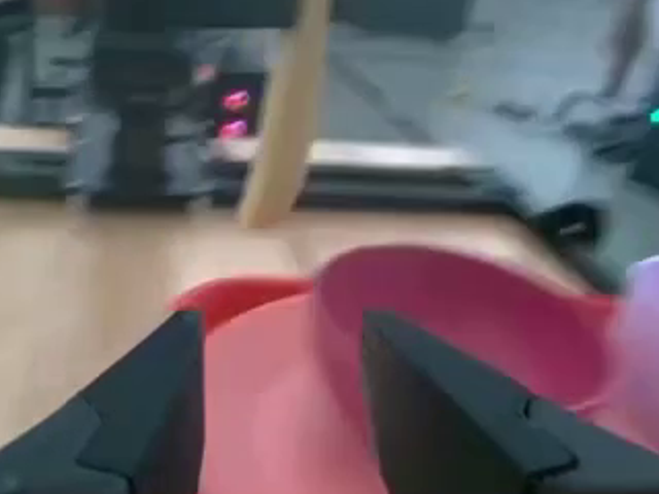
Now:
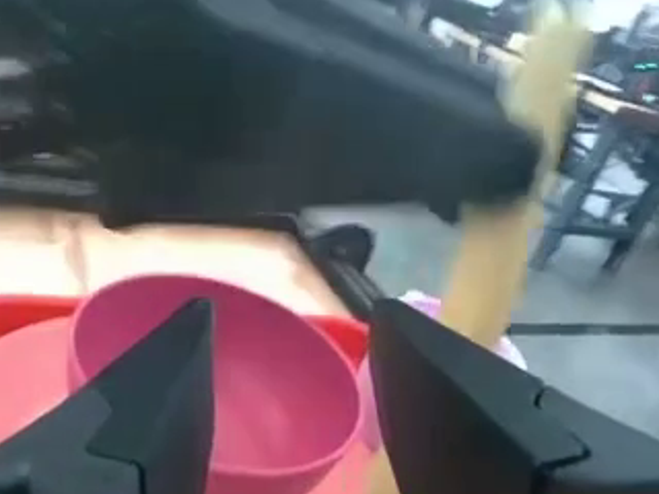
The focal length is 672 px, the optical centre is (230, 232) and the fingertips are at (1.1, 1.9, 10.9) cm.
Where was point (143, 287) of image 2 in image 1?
[373, 253]
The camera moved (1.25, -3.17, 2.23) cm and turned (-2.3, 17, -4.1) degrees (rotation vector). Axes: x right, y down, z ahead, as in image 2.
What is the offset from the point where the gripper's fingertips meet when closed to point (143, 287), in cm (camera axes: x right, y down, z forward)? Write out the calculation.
Match in image 1: (373, 253)
Lens distortion: small
Corrected for the turn = (373, 253) rotated by (2.3, -17, 4.1) degrees = (171, 229)
Shift in y = 229 - 287 = -58 px
Pixels from centre = 229 - 232 = -3 px
Depth = (focal length · move down - pixels from centre · move ahead) / shift = (672 · (-3.17) - (-3) · 2.23) / (-58) = (-2130.24 - (-6.69)) / (-58) = -2123.55 / (-58) = 36.6 cm
Right of the camera = (x - centre x) · depth / focal length = (143 - 230) · 36.6 / 672 = -4.7 cm
Down from the camera = (y - centre y) · depth / focal length = (287 - 232) · 36.6 / 672 = 3.0 cm
From the fingertips = (right, down, depth) - fingertips = (-4.7, 3.0, 36.6) - (1.1, 1.9, 10.9) = (-5.8, 1.1, 25.7) cm
Between the fingers? no
